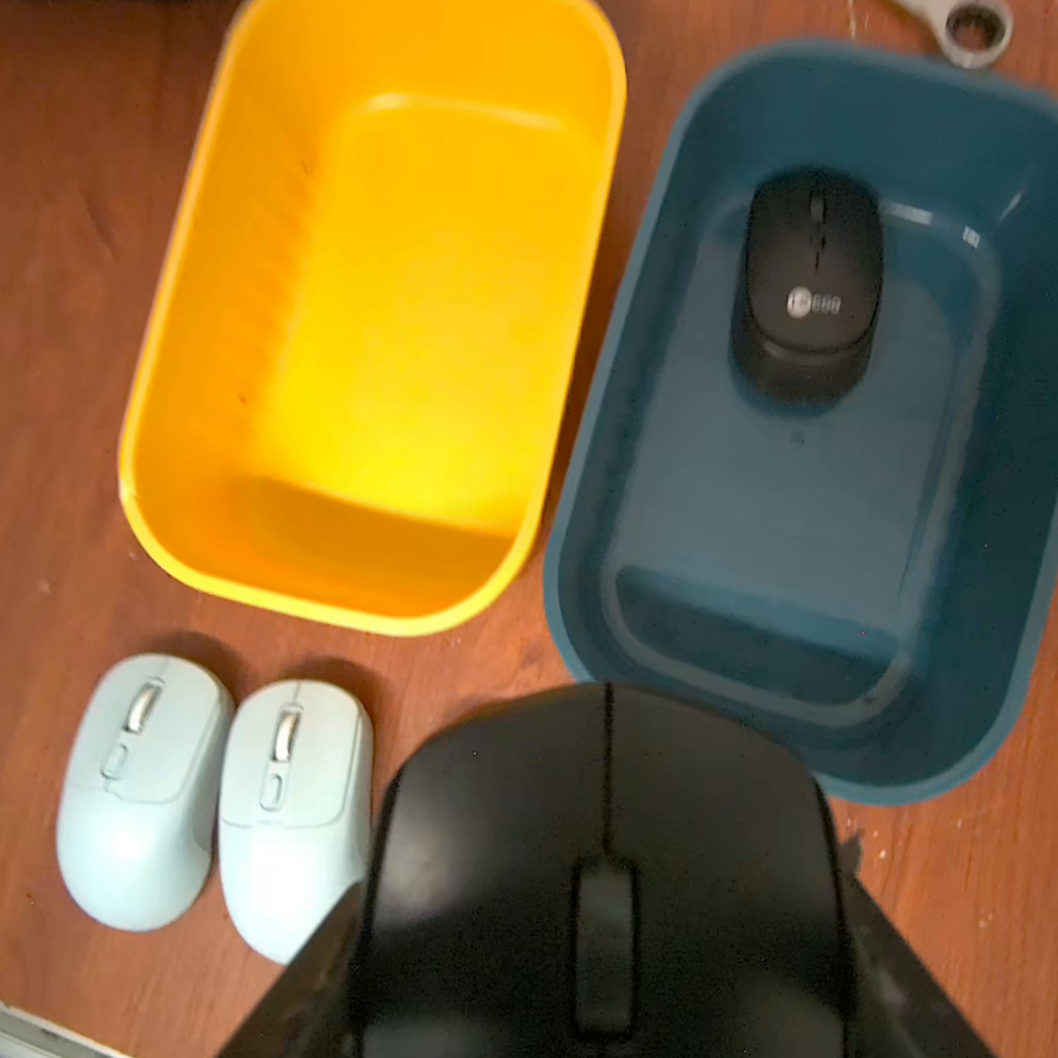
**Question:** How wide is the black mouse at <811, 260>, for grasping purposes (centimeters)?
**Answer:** Approximately 5.5 centimeters.

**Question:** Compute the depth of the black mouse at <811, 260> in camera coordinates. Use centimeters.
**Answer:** Close to 27.5 centimeters.

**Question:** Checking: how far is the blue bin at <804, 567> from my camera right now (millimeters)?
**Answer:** That's 294 millimeters.

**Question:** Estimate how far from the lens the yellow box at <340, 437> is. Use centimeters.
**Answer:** Close to 31.3 centimeters.

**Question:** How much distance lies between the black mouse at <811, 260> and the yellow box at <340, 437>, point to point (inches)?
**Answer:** Just about 8.6 inches.

